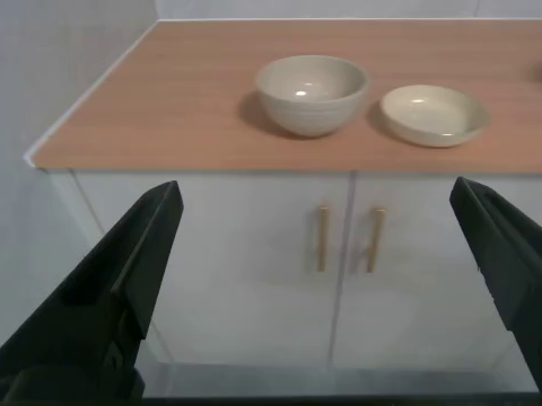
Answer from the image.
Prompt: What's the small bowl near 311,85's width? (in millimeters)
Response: about 123 mm

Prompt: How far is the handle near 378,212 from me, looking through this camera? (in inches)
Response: about 20.7 in

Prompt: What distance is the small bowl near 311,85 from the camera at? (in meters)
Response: about 0.533 m

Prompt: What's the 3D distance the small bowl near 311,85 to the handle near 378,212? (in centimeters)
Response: about 20.9 cm

